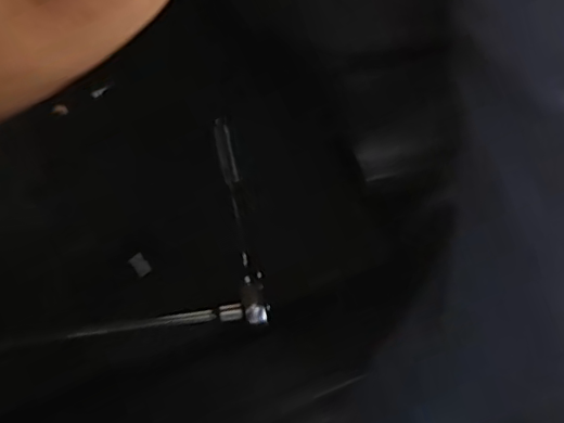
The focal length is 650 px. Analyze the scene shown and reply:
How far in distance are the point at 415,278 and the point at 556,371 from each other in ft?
0.99

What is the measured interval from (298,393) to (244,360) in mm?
48

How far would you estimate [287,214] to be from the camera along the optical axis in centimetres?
53.5

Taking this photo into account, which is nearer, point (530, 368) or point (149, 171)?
point (530, 368)

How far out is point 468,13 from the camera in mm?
259

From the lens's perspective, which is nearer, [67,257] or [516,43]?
[516,43]

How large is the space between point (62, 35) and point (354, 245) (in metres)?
0.34

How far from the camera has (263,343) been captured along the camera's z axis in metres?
0.50

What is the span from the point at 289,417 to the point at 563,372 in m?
0.30

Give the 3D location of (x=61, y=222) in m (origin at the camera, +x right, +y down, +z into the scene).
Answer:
(-0.191, 0.010, 0.563)

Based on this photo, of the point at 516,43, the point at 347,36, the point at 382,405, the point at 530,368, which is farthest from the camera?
the point at 347,36

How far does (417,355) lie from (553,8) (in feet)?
0.46

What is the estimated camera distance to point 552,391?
0.670ft

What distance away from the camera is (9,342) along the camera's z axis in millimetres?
509

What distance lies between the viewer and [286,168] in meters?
0.55

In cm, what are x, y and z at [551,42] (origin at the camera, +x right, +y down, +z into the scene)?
(9.4, -5.9, 22.9)

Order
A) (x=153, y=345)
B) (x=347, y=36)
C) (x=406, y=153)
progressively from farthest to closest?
(x=153, y=345)
(x=406, y=153)
(x=347, y=36)

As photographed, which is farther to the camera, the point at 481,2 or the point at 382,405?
the point at 382,405

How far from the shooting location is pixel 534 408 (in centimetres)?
20.8

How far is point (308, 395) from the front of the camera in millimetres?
481

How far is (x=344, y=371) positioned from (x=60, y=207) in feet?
0.92

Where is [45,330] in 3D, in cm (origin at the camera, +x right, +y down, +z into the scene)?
(-18.8, 9.4, 51.8)

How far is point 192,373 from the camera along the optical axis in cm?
49.4
